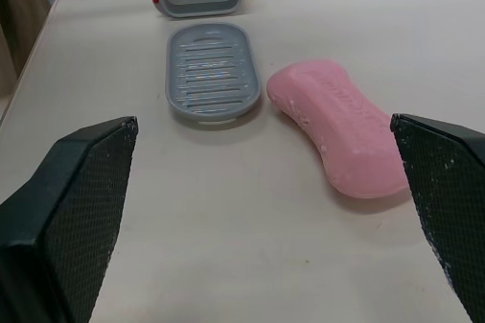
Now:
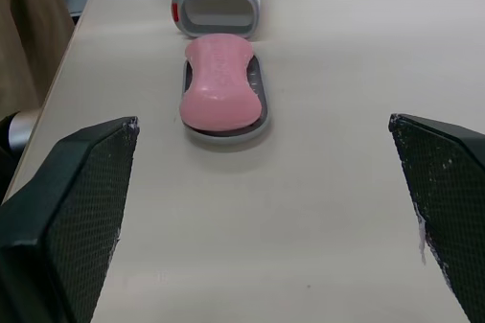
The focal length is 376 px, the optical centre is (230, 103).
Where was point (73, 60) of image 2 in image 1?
[51, 42]
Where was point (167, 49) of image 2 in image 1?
[150, 28]
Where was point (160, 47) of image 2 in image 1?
[143, 27]
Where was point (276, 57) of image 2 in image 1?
[265, 35]
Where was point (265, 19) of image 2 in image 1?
out of view
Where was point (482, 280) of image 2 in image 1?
on the gripper
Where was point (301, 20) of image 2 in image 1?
out of view
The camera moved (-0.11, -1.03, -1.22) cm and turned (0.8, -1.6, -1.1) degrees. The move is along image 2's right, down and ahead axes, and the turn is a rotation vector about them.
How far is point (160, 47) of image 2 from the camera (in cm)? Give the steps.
Match in image 1: (143, 27)
Lens distortion: small
Without the rotation = (143, 27) rotated by (-0.8, 1.6, 1.1) degrees = (156, 31)
Disparity in y = 31 − 47 = -16 px
Pixels from centre = 31 − 103 = -72 px
Depth = (focal length × move down − pixels from centre × move ahead) ÷ disparity = (376 × (-1.03) − (-72) × (-1.22)) ÷ (-16) = (-387.28 − 87.84) ÷ (-16) = -475.12 ÷ (-16) = 29.7 cm
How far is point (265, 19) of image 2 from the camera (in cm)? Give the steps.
Match in image 1: out of view, so can't triangulate
Depth ≈ 32.9 cm
